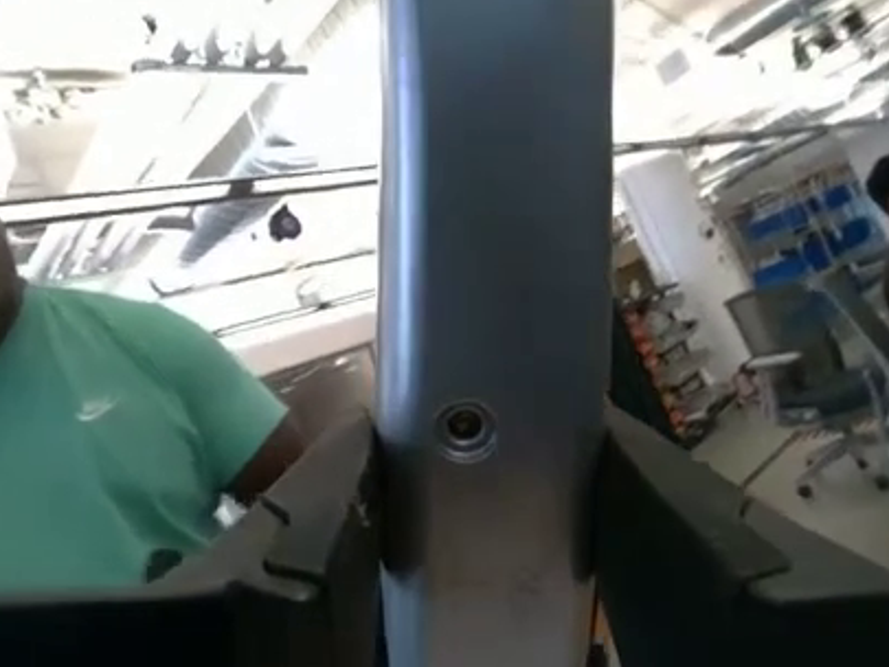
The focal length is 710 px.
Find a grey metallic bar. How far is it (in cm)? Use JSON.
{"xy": [499, 1], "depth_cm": 8.3}
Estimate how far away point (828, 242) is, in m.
5.495
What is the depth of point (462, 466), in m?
0.095
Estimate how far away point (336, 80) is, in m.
3.359
